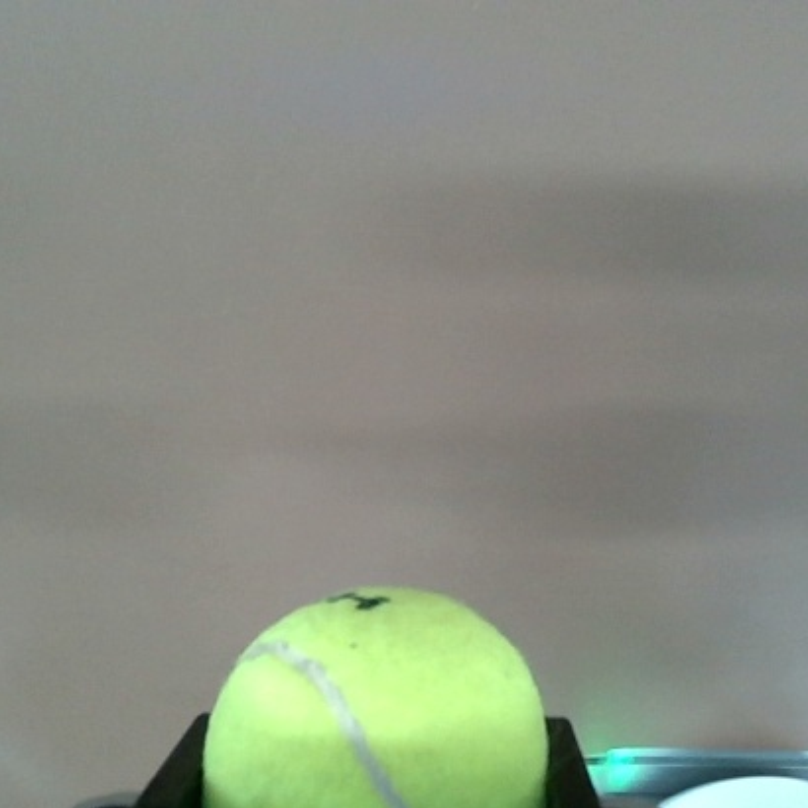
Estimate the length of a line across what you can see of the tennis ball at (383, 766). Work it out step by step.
True size ≈ 5.8 cm
Edge pixels: (203, 766), (544, 766)
Size in pixels = 544 − 203 = 341 px
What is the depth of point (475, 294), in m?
0.289
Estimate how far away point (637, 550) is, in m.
0.359
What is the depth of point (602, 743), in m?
0.444
